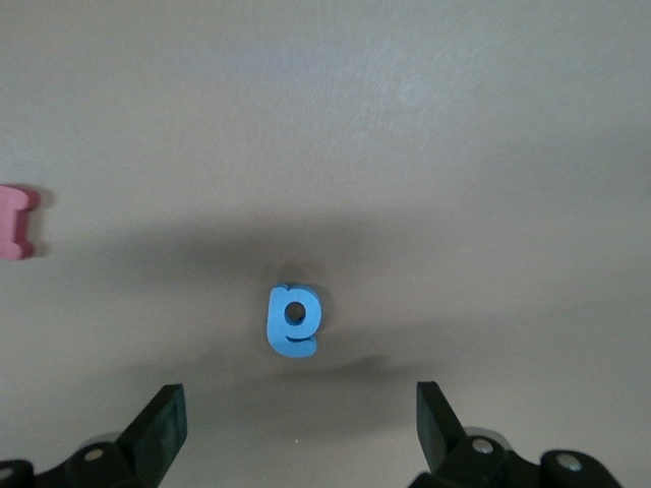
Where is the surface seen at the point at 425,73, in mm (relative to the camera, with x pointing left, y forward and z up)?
(-41, 165, 72)

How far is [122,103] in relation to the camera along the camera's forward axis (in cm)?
16.6

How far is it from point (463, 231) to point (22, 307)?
8.18 inches

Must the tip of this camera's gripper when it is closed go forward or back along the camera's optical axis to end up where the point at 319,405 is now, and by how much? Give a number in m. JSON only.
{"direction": "forward", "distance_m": 0.035}

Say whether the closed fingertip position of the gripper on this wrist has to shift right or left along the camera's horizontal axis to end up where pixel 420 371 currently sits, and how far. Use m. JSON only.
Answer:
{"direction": "right", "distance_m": 0.057}

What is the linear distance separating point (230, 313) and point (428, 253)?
0.098m

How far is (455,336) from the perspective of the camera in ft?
0.626

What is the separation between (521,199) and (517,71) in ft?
0.179

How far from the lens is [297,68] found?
6.48 inches

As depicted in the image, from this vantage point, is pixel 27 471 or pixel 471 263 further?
pixel 471 263

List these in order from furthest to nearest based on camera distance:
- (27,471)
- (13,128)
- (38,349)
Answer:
1. (38,349)
2. (13,128)
3. (27,471)

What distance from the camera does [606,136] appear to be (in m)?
0.171

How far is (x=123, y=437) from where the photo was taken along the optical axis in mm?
114

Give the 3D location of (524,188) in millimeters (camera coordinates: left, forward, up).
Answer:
(-88, 176, 26)

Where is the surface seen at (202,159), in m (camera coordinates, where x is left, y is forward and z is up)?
(0.055, 0.173, 0.038)

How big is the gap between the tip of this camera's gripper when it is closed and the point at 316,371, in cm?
3.2

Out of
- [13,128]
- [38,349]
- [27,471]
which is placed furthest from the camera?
[38,349]

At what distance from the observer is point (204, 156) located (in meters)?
0.172

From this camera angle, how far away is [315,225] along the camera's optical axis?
17.9 cm

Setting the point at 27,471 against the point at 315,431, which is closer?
the point at 27,471

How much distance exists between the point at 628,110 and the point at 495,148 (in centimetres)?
5.8

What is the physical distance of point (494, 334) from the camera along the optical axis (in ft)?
0.625

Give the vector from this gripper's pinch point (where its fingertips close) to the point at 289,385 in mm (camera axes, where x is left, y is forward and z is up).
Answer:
(9, 33, -11)

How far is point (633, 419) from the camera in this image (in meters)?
0.197

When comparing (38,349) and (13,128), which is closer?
(13,128)

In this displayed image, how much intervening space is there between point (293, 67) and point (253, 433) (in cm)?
17.5
